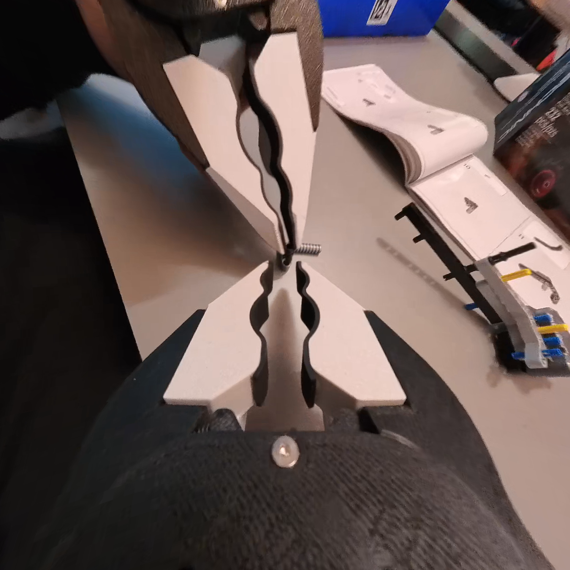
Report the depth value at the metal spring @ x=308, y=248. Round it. Around 7 inches
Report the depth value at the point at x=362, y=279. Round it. Around 7 inches
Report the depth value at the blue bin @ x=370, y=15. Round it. Around 13 inches
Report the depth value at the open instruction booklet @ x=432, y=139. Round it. Around 9 inches
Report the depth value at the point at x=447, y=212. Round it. Around 9 inches
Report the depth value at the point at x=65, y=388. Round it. Around 7 inches
